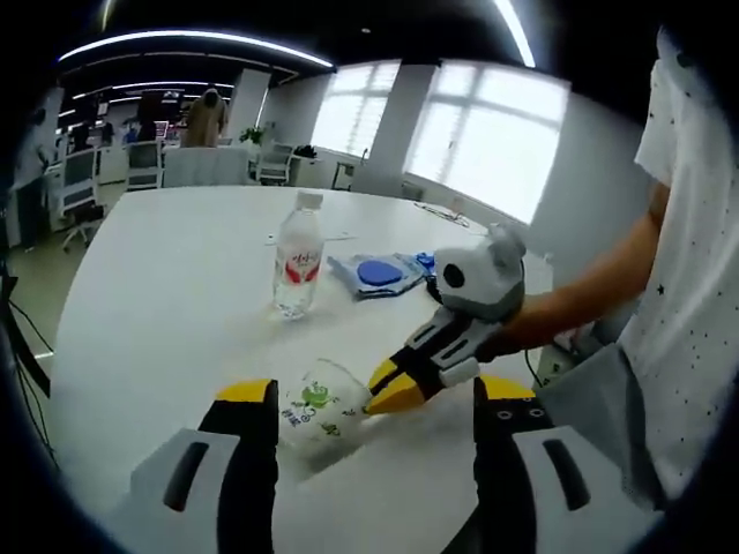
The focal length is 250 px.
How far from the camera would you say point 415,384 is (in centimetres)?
17.6

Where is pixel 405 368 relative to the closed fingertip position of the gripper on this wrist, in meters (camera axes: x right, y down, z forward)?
(0.029, 0.033, 0.078)

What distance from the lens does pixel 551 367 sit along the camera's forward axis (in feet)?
5.50

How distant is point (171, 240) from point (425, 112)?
3.14m

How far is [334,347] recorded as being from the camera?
11.98 inches

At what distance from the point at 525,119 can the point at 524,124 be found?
6.3 cm

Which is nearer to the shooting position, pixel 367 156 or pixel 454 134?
pixel 454 134

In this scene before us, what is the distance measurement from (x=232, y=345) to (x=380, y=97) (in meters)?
3.88

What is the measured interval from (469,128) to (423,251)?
7.738ft

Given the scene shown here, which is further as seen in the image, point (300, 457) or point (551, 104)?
point (551, 104)

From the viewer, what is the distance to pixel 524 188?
202.2 centimetres

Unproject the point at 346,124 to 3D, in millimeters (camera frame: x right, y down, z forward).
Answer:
(-485, -2499, 3473)

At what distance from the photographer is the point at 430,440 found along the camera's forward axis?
0.21 meters

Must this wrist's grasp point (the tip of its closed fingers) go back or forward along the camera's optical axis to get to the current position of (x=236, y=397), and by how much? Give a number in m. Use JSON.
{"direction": "back", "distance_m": 0.051}

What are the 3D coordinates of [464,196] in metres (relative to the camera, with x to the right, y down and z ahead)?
(0.971, -0.852, 2.451)

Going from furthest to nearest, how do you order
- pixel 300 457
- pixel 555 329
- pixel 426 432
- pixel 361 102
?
1. pixel 361 102
2. pixel 426 432
3. pixel 555 329
4. pixel 300 457

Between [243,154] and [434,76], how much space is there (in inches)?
110.27

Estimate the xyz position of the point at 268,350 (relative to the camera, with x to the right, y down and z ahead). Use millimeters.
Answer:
(-131, 92, 265)

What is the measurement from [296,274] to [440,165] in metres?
2.78

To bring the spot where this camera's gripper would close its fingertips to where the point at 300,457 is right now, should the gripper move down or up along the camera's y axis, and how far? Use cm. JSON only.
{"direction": "down", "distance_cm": 11.3}

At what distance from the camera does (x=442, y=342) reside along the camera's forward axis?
222mm

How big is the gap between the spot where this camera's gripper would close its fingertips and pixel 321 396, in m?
0.08

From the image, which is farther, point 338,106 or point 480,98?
point 338,106

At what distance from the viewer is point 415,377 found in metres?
0.18

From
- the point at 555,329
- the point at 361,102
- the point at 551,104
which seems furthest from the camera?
the point at 361,102

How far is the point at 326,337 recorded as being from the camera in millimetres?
317

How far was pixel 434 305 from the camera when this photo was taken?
484mm
